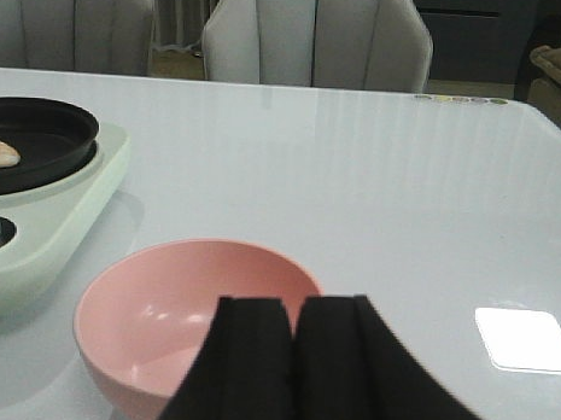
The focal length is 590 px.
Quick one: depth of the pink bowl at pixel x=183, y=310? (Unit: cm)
37.6cm.
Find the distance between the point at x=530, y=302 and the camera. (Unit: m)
0.450m.
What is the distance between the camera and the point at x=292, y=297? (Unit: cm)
36.0cm.
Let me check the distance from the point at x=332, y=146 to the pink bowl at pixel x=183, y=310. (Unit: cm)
38.1cm.
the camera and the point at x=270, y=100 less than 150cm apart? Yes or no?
Yes.
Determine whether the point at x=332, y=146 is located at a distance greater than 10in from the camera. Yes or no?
Yes.
